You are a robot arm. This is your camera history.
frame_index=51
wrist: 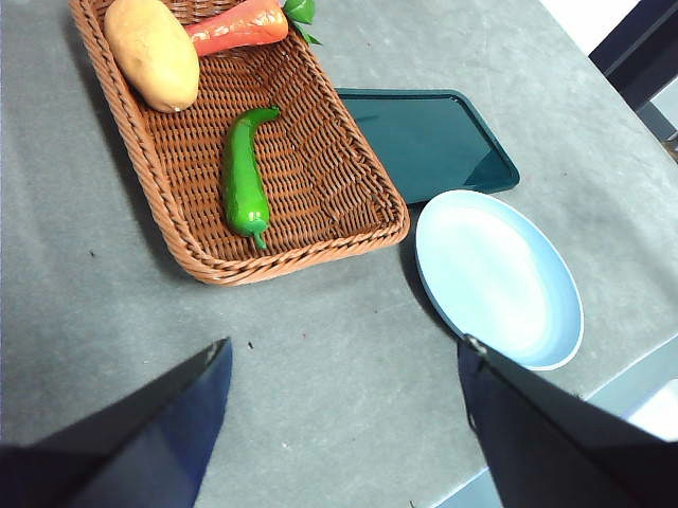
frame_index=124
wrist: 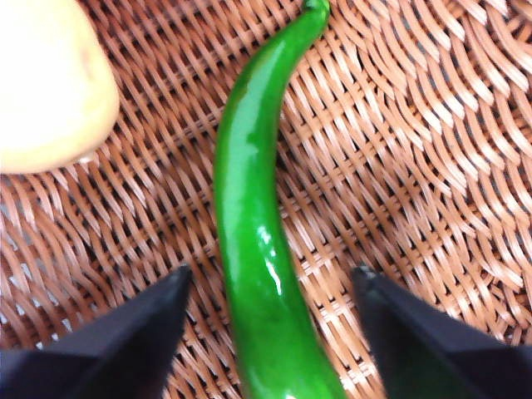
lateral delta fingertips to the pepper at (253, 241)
Left by 0.6 centimetres
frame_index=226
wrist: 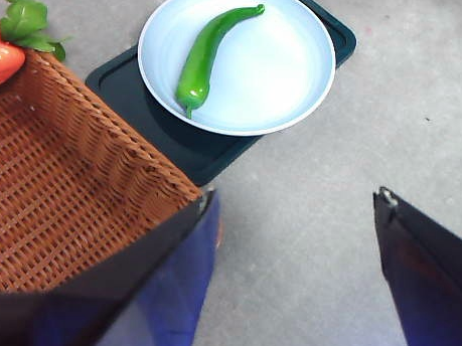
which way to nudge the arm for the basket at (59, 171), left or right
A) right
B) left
B)
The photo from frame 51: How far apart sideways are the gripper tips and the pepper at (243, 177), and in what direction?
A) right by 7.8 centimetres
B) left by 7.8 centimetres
B)
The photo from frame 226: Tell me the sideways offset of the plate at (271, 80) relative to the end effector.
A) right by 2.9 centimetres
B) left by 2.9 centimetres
B)
